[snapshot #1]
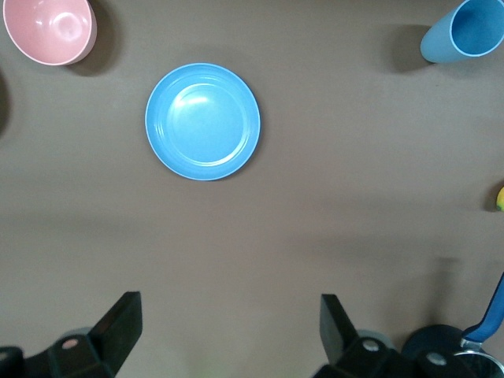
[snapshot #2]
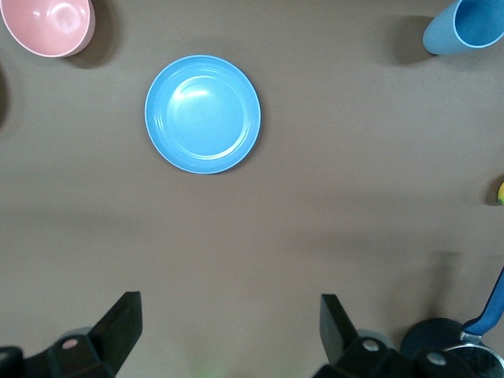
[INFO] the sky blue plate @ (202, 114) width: 20.0 cm
